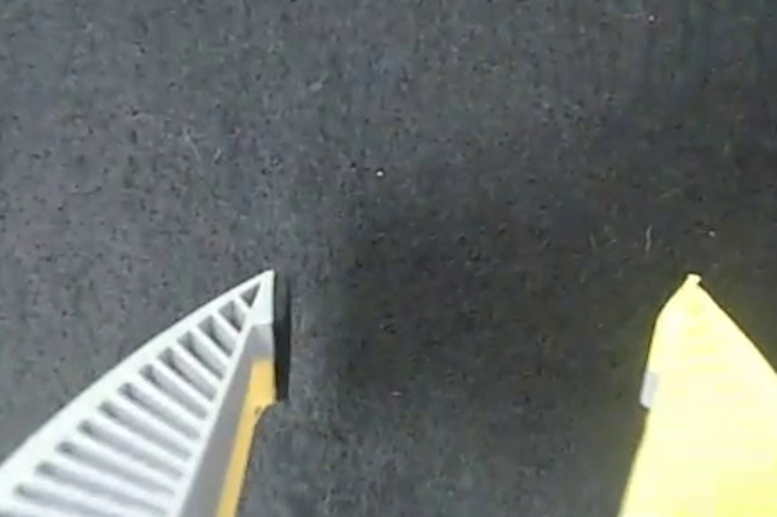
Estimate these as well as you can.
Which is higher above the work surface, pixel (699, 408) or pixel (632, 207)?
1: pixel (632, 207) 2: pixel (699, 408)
2
